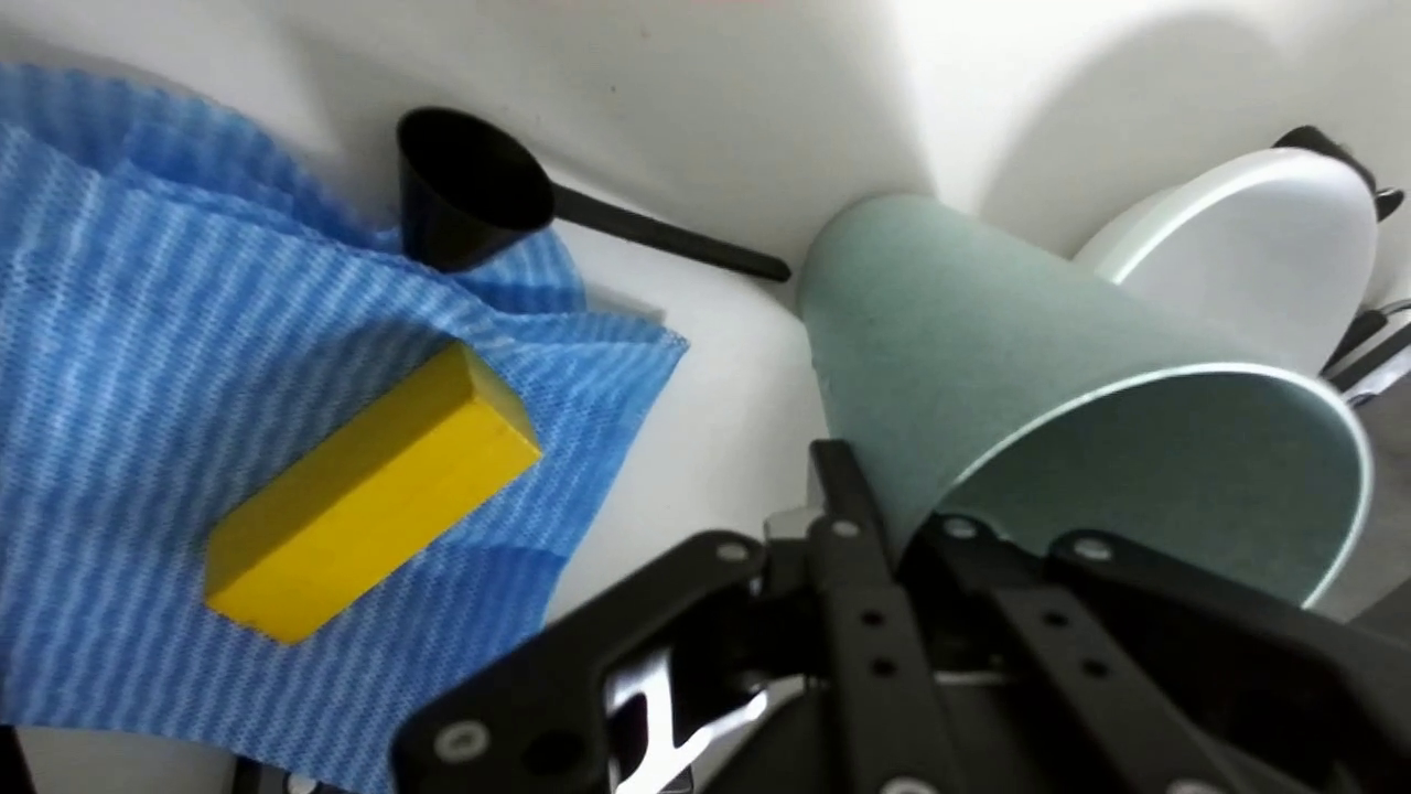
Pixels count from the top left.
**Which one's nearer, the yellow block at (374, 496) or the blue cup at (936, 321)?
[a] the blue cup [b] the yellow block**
a

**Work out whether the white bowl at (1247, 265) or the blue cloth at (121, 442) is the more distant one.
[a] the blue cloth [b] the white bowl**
b

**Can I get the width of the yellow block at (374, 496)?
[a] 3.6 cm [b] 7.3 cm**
a

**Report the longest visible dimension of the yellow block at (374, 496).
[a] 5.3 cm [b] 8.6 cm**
b

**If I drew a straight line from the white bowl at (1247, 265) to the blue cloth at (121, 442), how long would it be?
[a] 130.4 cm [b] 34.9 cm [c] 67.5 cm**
b

